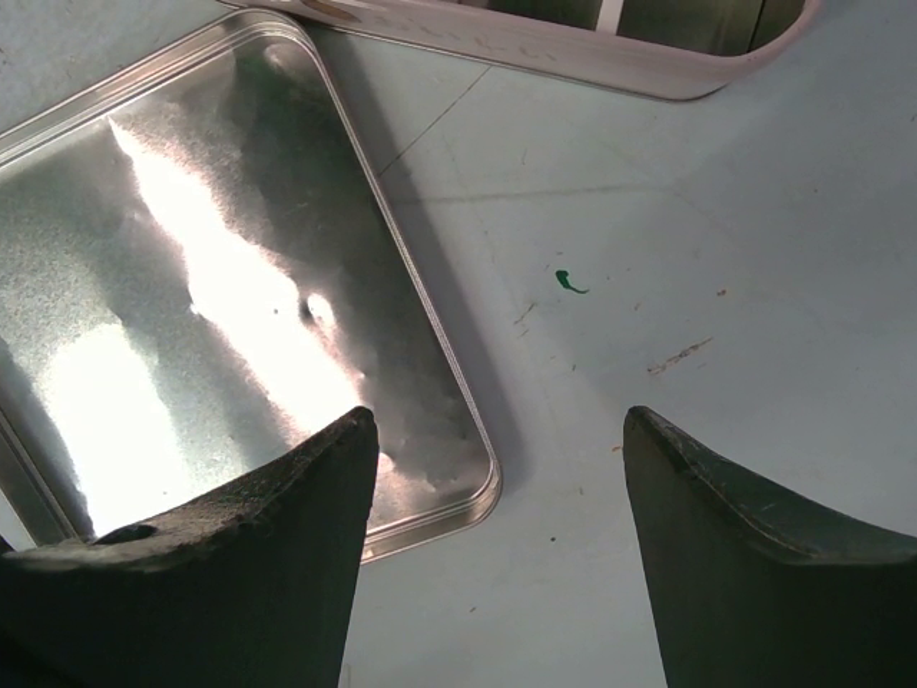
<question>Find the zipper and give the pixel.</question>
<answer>The camera can't see the zipper from here.</answer>
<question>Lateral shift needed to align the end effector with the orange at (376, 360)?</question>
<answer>I can't see the orange here.</answer>
<question>Is the metal tin at (102, 287) less than 9.4 cm away from the gripper tips or not?</question>
<answer>no</answer>
